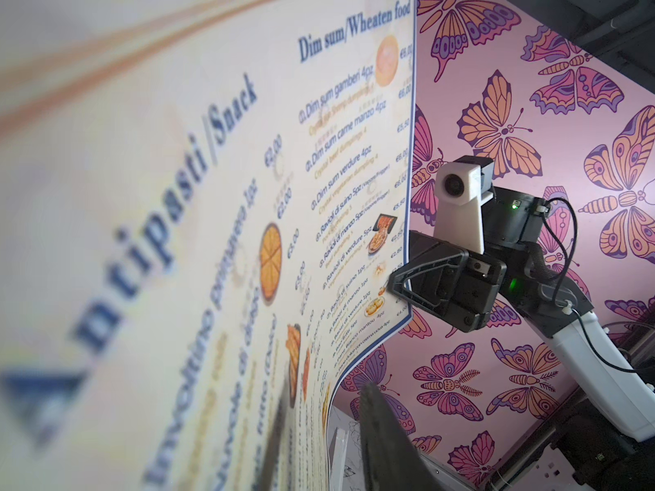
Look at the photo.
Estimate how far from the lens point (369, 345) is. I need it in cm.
The camera is separated from point (369, 345) by 26.4 cm.
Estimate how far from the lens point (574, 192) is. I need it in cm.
The camera is separated from point (574, 192) by 61.4 cm.
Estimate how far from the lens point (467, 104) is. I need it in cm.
The camera is separated from point (467, 104) by 60.5 cm.
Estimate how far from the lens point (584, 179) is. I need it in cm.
The camera is separated from point (584, 179) by 60.7 cm.
